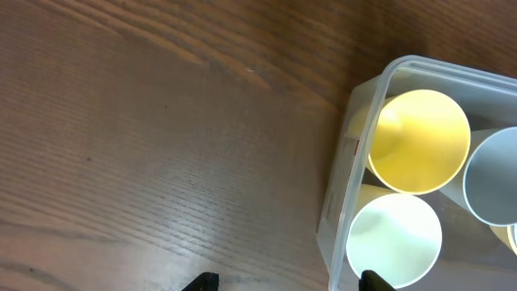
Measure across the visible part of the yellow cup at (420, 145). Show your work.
Real size: about 7.4 cm
Endpoints: (408, 193), (434, 92)
Size in pixels = sqrt((434 - 408)^2 + (193 - 92)^2) = 104 px
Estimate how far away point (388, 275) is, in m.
0.248
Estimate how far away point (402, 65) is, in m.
0.205
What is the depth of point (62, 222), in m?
0.293
